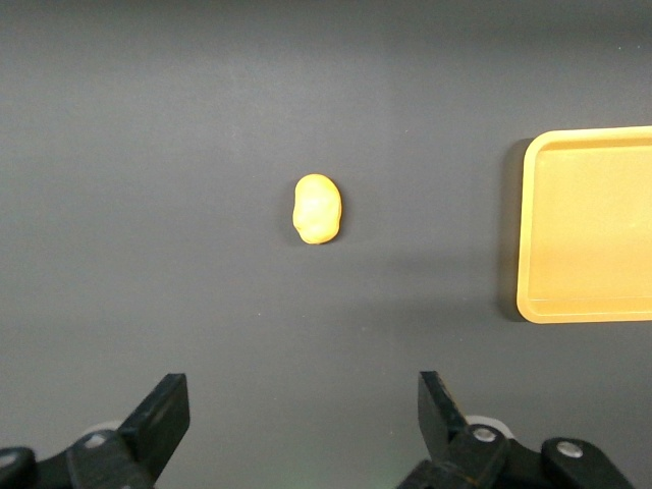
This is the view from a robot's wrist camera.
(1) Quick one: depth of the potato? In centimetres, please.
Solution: 51.9
